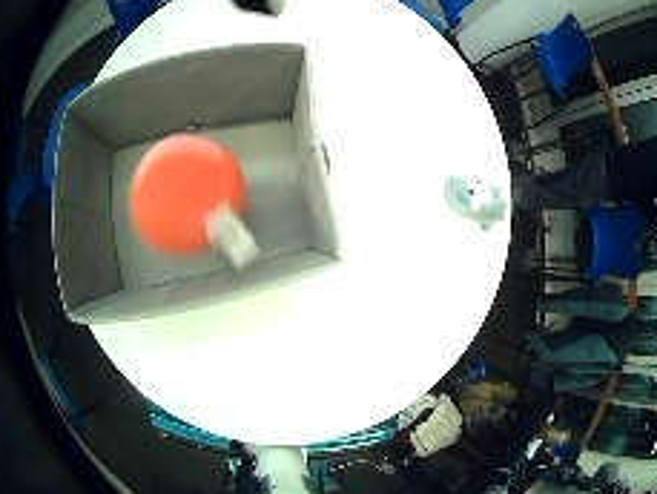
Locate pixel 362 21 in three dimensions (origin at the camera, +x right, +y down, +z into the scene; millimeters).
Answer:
(35, -525, 333)

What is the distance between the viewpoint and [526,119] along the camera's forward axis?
56.73 inches

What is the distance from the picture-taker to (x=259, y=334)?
332 mm

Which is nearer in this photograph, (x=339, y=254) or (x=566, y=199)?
(x=339, y=254)

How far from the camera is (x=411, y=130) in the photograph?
1.235ft

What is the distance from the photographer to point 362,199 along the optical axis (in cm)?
36.1

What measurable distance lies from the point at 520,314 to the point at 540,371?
78.0 centimetres

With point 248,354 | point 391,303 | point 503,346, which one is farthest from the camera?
point 503,346

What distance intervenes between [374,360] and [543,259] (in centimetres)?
230.9

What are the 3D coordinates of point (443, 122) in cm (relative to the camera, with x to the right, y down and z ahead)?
(25.1, -28.8, 38.7)

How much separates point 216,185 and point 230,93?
147 millimetres

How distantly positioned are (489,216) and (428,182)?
0.152 meters

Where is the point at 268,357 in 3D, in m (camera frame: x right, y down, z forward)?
(-0.104, 0.176, 0.335)

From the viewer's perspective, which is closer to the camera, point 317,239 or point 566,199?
point 317,239

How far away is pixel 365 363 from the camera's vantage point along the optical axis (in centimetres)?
37.0

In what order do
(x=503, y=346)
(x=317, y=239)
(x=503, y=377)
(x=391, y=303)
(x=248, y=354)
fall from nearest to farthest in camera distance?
1. (x=317, y=239)
2. (x=248, y=354)
3. (x=391, y=303)
4. (x=503, y=377)
5. (x=503, y=346)

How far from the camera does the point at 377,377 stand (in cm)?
37.5

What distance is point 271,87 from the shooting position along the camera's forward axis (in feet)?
0.767

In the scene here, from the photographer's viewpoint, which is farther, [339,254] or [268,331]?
[268,331]

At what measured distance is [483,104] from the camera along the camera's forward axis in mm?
409

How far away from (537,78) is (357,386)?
3.308 meters

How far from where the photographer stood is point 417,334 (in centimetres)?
39.0

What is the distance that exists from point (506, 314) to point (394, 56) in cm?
203.0
